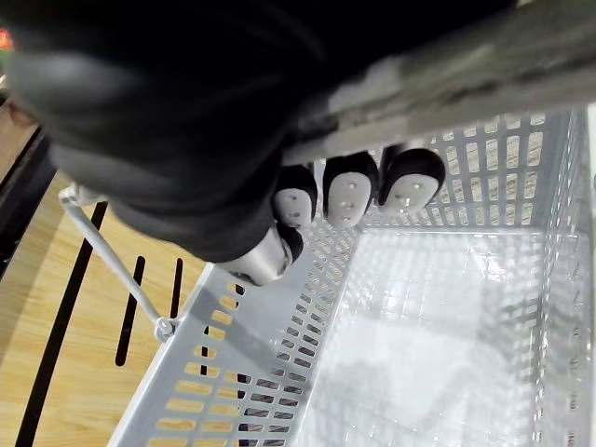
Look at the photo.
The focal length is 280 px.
Operator: Give me the range from the camera to point <398, 203>.
[1] 0.071 metres [2] 0.102 metres
Robot: 2
Operator: Give me the range from the camera to point <496, 262>.
[1] 0.090 metres [2] 0.159 metres [3] 0.279 metres
Robot: 3
Operator: Give me the range from the camera to point <329, 376>.
[1] 0.042 metres [2] 0.304 metres [3] 0.157 metres [4] 0.081 metres
Robot: 2
Operator: Give me the range from the camera to point <151, 407>.
[1] 0.278 metres [2] 0.177 metres
Robot: 2
Operator: Give me the range from the camera to point <347, 136>.
[1] 0.065 metres [2] 0.034 metres
Robot: 1
Operator: Give me the range from the camera to point <355, 308>.
[1] 0.194 metres [2] 0.115 metres [3] 0.327 metres [4] 0.068 metres
Robot: 3
Operator: If I'm looking through this camera, how far away is point <263, 354>?
[1] 0.258 metres [2] 0.161 metres
Robot: 1
Operator: Could you tell me how far apart point <151, 407> and point <263, 354> really are?
[1] 0.103 metres [2] 0.068 metres
Robot: 1
